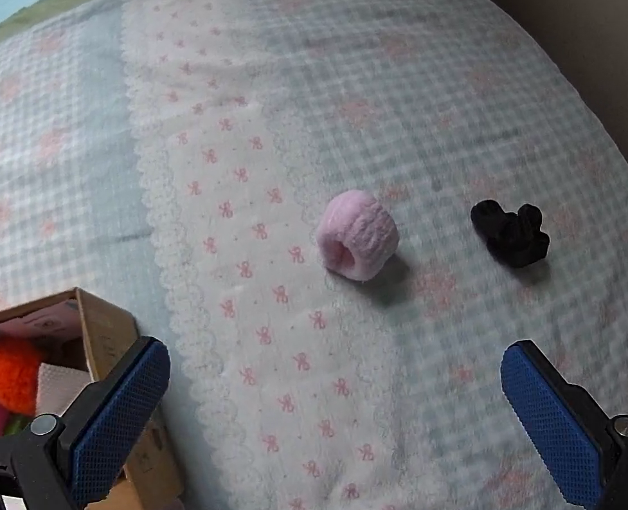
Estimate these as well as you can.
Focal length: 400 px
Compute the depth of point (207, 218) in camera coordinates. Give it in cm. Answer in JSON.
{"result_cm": 36.0}

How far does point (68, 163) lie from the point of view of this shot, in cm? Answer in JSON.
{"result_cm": 37.2}

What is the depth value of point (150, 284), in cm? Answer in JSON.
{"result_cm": 34.0}

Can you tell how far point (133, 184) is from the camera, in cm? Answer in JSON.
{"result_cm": 36.9}

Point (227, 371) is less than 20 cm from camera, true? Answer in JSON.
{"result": false}

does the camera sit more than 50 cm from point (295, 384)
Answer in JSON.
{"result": false}

